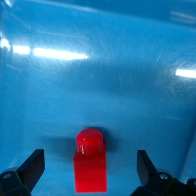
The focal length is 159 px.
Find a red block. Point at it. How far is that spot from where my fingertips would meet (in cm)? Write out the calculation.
Where the fingertips would meet: at (90, 159), depth ≈ 16.4 cm
Red block: at (90, 165), depth ≈ 14.5 cm
Forward = object depth − fingertip depth = 14.5 − 16.4 = -1.9 cm
Right of the fingertips ≈ 0.1 cm
Down from the fingertips ≈ -0.2 cm
Distance = √(forward² + right² + down²) = √((-1.9)² + 0.1² + (-0.2)²) = 1.9 cm
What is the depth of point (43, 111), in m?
0.17
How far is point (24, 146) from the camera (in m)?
0.18
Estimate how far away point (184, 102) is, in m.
0.17
